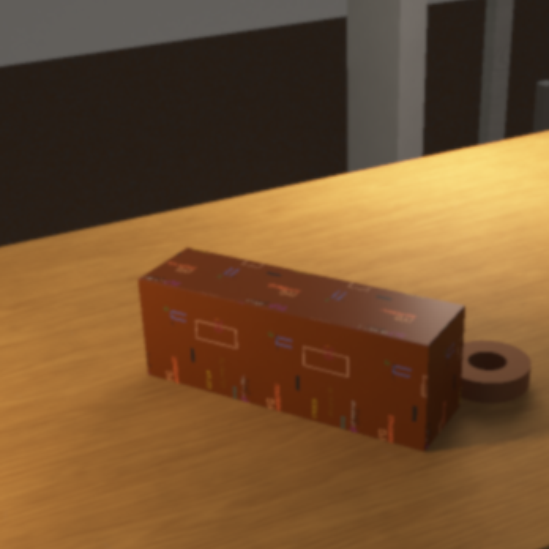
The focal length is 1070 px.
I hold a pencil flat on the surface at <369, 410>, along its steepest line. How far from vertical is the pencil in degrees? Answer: 0
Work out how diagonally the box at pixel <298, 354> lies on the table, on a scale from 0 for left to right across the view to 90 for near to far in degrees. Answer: 30
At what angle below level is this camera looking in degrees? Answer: 25
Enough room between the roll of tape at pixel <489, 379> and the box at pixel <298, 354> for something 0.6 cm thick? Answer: Yep
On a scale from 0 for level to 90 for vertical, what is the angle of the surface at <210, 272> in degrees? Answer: 0
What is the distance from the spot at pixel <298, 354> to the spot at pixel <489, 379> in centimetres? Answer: 15.8
